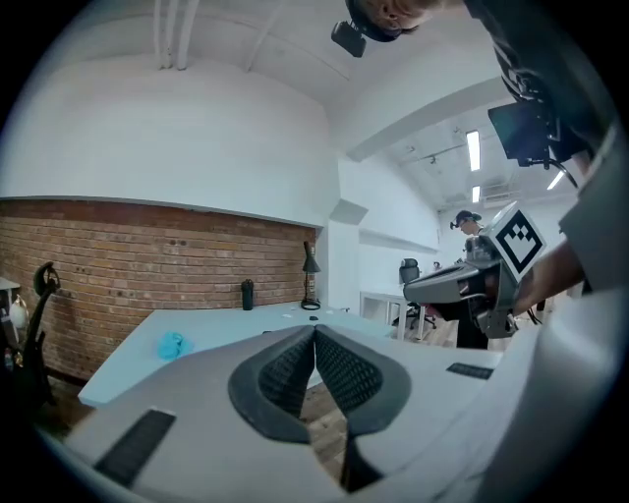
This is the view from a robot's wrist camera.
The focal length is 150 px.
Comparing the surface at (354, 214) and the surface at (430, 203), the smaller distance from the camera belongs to the surface at (354, 214).
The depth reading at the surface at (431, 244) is 12 ft.
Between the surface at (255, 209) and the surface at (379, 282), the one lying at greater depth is the surface at (379, 282).
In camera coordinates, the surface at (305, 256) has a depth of 4 ft.
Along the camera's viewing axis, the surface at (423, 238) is 10 ft out.
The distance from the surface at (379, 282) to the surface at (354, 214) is 4 ft.
